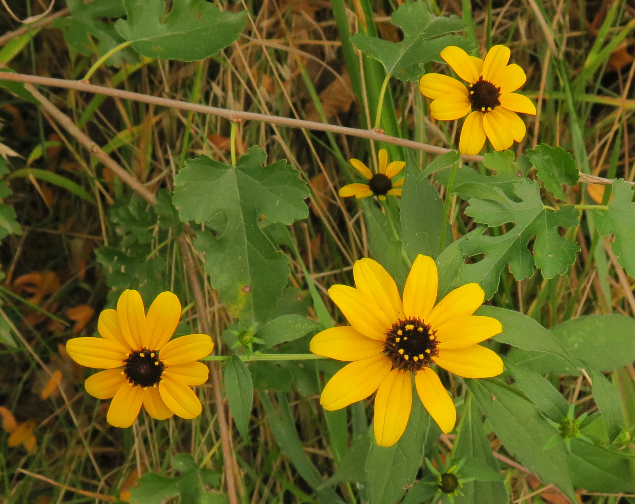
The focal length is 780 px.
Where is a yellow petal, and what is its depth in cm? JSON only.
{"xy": [392, 407], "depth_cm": 18.0}
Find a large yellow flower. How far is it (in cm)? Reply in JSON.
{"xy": [404, 346], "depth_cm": 17.9}
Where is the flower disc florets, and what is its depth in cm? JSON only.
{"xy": [411, 345], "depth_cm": 17.8}
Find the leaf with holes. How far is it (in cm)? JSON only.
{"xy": [241, 227], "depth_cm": 21.2}
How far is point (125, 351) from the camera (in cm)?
19.4
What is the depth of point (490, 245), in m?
0.194
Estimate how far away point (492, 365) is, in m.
0.179
